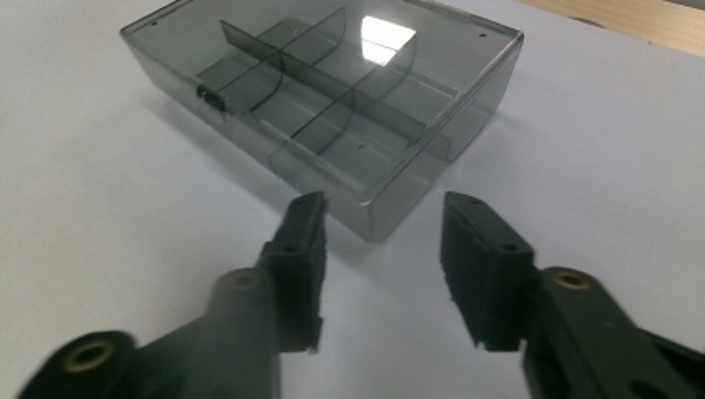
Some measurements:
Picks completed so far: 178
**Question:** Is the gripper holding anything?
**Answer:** No, its fingers are open with nothing between them.

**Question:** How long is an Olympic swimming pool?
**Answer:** 50 metres

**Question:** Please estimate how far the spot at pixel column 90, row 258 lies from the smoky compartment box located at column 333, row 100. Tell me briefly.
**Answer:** Estimated: 156 millimeters.

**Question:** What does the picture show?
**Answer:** A see-through grey plastic box with divided compartments sits on a white surface, with two dark gripper fingers in front of it.

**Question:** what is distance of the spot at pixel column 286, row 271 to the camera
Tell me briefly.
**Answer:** About 73 millimeters.

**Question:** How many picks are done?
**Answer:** 178 picks

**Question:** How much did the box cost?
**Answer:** Can't tell from the photo.

